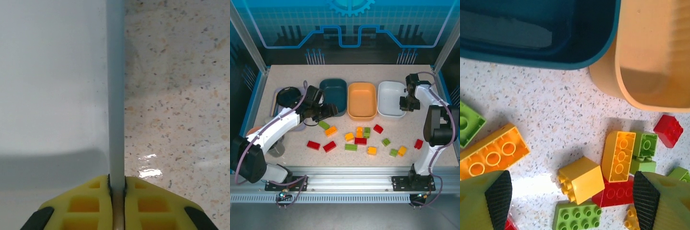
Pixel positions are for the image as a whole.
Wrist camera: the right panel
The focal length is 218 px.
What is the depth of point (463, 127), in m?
0.191
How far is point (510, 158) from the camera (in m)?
0.205
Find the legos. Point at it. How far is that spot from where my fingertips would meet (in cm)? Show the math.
Where the fingertips would meet: pixel (572, 182), depth ≈ 9.3 cm
Legos: pixel (580, 180), depth ≈ 23.3 cm
Forward = object depth - fingertip depth = 23.3 - 9.3 = 14.0 cm
Right of the fingertips ≈ 1.1 cm
Down from the fingertips ≈ 4.9 cm
Straight-line distance = √(forward² + right² + down²) = √(14.0² + 1.1² + 4.9²) = 14.9 cm
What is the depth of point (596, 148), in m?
0.278
